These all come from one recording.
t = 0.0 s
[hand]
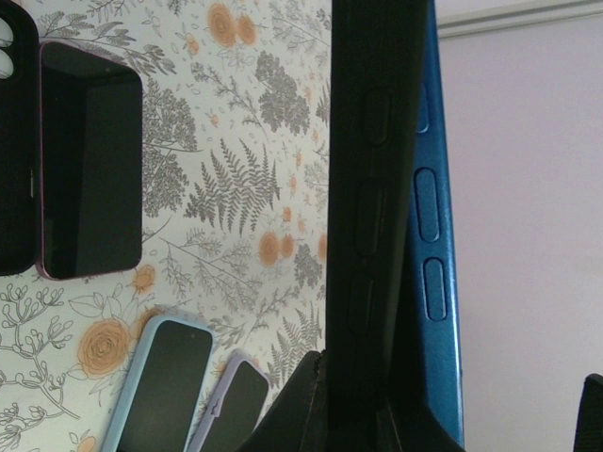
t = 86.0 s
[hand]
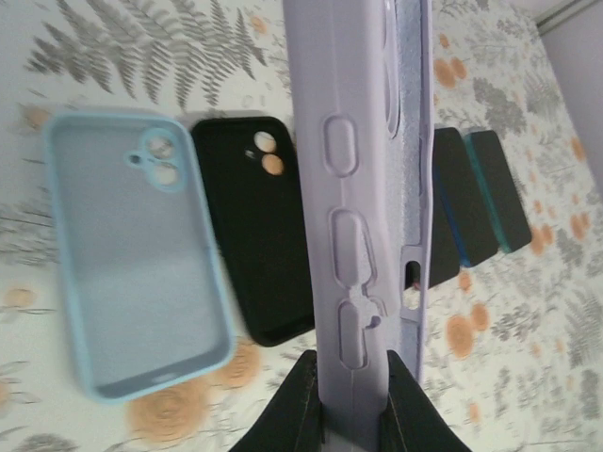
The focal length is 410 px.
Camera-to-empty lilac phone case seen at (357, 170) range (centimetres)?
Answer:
5.0 cm
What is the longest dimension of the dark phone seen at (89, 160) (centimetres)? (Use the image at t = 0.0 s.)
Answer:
14.5 cm
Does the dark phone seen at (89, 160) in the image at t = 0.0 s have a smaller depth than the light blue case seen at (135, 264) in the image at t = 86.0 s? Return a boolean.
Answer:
false
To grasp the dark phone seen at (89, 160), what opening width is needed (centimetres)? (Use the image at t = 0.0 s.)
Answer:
6.6 cm
